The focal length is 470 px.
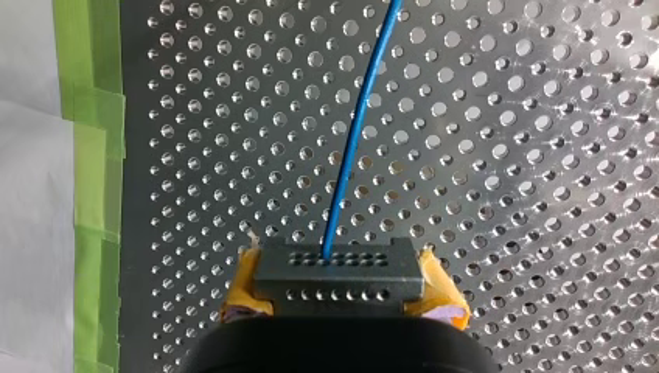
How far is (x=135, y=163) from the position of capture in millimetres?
340

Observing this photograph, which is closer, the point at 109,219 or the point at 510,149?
the point at 510,149

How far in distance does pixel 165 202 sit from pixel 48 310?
164mm

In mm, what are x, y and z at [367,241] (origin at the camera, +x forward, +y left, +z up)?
(321, -25, -29)

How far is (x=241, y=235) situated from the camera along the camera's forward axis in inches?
13.37

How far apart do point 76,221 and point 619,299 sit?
0.390 metres

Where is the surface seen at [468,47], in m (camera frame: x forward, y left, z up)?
(0.272, -0.079, 0.088)

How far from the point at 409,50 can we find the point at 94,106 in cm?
22.3

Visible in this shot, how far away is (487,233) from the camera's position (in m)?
0.302

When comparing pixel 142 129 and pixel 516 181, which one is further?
pixel 142 129

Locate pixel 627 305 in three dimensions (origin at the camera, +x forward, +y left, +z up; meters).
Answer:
(0.298, -0.188, -0.067)

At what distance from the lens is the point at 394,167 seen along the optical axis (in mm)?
304

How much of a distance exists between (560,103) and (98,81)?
30.0 centimetres

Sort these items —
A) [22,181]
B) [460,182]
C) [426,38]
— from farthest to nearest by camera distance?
[22,181], [460,182], [426,38]

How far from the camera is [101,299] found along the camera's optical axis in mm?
384

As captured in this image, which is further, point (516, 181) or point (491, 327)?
point (491, 327)

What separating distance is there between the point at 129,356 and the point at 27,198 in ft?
0.504

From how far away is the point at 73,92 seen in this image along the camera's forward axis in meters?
0.333

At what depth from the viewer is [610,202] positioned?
0.923ft

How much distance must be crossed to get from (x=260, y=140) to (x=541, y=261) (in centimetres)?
19.9

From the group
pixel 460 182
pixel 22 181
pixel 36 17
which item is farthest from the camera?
pixel 22 181

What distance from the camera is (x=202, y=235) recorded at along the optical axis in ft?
1.137

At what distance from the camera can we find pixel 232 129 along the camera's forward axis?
0.317 metres
